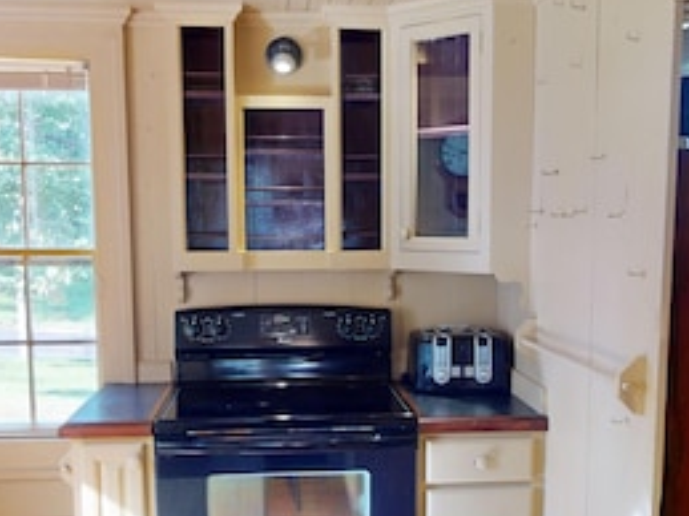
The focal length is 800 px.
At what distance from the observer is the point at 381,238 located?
115 inches

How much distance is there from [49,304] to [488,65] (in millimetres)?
1803

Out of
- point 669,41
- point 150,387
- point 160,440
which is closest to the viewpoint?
point 669,41

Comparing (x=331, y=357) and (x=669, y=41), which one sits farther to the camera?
(x=331, y=357)

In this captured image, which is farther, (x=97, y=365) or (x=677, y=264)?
(x=97, y=365)

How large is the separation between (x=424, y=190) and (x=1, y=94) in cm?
156

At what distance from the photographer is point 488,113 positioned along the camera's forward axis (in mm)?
2624

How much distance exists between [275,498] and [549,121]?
1.45 m

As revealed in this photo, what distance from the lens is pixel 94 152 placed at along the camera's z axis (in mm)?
2925

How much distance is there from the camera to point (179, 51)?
2874 mm

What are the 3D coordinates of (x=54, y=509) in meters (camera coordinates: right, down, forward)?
(-1.08, 0.95, 2.95)

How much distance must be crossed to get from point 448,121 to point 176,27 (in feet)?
3.31

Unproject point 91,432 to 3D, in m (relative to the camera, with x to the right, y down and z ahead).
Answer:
(-0.77, 0.54, 2.43)

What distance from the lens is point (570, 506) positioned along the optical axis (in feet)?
7.41

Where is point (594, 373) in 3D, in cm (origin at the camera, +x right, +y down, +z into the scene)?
(66, 31, 207)

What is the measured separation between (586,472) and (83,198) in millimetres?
2009

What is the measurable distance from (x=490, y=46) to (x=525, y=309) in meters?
0.87

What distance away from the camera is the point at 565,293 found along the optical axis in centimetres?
229

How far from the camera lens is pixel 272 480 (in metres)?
2.48

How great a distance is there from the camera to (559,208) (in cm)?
235

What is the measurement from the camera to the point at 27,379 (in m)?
3.01

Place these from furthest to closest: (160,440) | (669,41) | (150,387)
(150,387)
(160,440)
(669,41)
